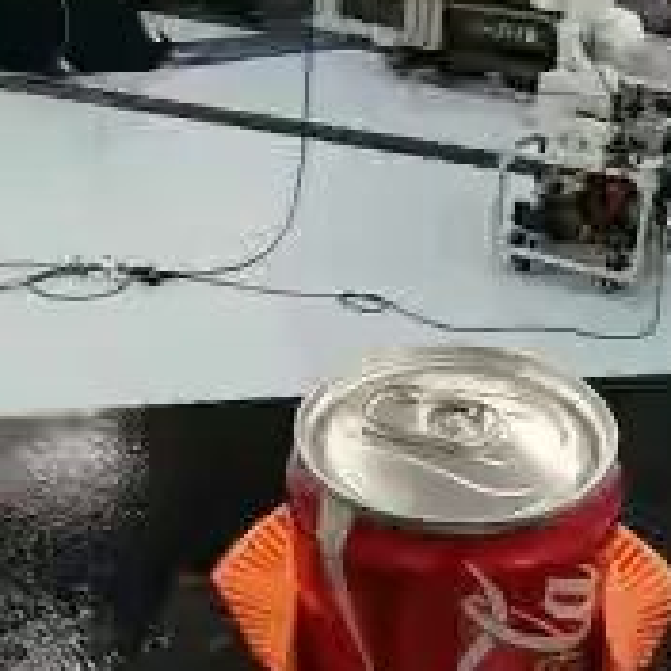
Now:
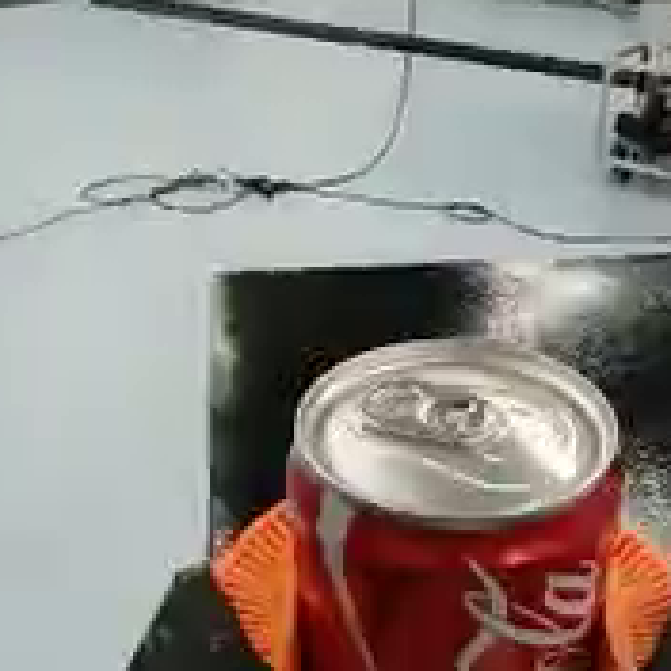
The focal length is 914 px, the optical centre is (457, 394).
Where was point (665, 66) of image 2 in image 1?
[561, 157]
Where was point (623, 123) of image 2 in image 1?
[520, 212]
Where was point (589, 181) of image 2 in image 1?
[486, 269]
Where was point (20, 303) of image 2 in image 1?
out of view
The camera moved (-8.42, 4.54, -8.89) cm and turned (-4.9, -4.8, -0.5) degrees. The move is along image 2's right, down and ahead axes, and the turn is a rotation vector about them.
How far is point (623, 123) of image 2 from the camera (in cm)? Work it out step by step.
Same point in image 1: (520, 212)
Lens distortion: small
Without the rotation = (520, 212) rotated by (4.9, 4.8, 0.5) degrees = (602, 128)
Disparity in x = 602 - 623 = -21 px
Pixels from centre = 602 - 457 = 145 px
Depth = (focal length · move right - pixels from centre · move ahead) / disparity = (914 · (-8.42) - 145 · (-8.89)) / (-21) = (-7695.88 - (-1289.05)) / (-21) = -6406.83 / (-21) = 305.1 cm
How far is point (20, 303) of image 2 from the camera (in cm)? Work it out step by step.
Same point in image 1: out of view, so can't triangulate
Depth by eye ≈ 205.5 cm
